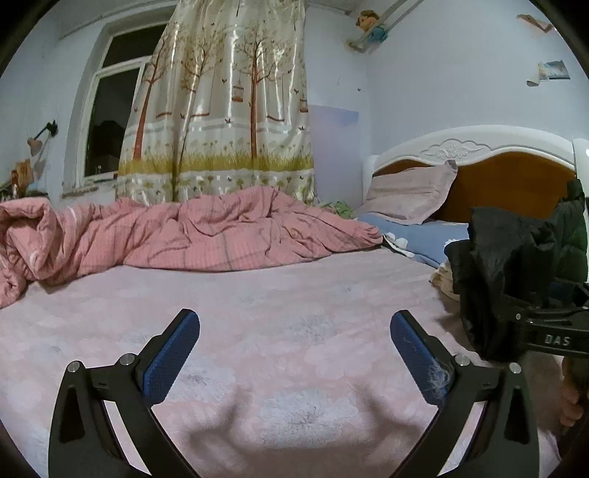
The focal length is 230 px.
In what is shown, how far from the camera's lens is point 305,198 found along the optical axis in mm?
1372

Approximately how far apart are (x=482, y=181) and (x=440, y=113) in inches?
18.04

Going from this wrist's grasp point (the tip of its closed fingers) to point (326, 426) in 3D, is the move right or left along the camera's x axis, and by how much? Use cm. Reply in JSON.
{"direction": "right", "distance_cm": 2.8}

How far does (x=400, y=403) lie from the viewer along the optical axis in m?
0.155

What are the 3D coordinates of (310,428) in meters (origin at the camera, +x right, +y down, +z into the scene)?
(0.014, 0.151, 0.142)

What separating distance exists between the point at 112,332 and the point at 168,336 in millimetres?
278

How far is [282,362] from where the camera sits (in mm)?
232

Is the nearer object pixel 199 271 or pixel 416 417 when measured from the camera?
pixel 416 417

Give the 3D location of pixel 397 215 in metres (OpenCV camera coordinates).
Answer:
(0.405, -0.118, 0.809)

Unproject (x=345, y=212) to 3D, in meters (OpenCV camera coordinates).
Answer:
(0.332, -0.211, 1.416)

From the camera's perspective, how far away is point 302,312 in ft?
1.140

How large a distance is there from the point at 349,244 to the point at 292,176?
0.771 metres

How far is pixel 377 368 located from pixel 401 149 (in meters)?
1.285

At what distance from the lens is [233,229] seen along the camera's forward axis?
62.9 cm

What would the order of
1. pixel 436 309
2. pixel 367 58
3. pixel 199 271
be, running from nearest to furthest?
pixel 436 309 < pixel 199 271 < pixel 367 58

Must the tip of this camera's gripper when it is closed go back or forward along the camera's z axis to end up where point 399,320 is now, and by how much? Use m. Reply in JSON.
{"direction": "back", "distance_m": 0.033}

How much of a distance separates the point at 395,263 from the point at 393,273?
0.073 m

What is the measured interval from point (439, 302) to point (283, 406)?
1.053ft

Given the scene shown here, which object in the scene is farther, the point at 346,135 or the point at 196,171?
the point at 346,135

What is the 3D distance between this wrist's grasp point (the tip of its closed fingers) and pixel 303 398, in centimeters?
11.9

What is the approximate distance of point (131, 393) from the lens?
0.046 m

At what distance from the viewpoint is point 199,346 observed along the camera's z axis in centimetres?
25.0

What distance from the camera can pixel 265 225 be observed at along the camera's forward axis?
0.665 meters

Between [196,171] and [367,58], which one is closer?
[196,171]

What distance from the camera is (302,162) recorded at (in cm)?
131.1

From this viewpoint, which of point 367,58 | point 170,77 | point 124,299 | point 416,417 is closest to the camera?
point 416,417

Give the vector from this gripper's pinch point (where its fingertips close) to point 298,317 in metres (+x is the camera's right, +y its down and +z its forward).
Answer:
(0.008, 0.074, 0.201)
